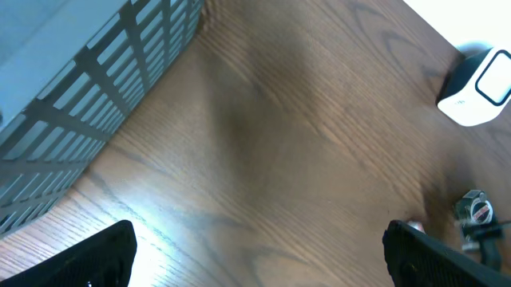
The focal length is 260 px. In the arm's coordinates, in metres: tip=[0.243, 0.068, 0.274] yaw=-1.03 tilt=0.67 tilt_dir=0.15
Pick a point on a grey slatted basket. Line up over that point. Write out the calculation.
Grey slatted basket: pixel (56, 135)
Spot straight below the gripper: (197, 197)
Offset right in the image ≈ -0.115 m
Offset up in the image ≈ 0.051 m
Image right, in the arm's axes = (cos(yaw), sin(yaw)) = (cos(-1.03), sin(-1.03)) = (0.515, -0.857)
Image up, in the arm's axes = (-sin(yaw), cos(yaw)) = (0.857, 0.515)
Move = offset right · image right + offset up · image up = -0.115 · (0.515, -0.857) + 0.051 · (0.857, 0.515) = (-0.016, 0.125) m
Goal = tip + move = (0.243, 0.068) + (-0.016, 0.125) = (0.227, 0.193) m
Distance to move = √((-0.016)² + 0.125²) = 0.126 m
Lined up to begin with (within 0.02 m)? 0.126 ≥ 0.02, so no
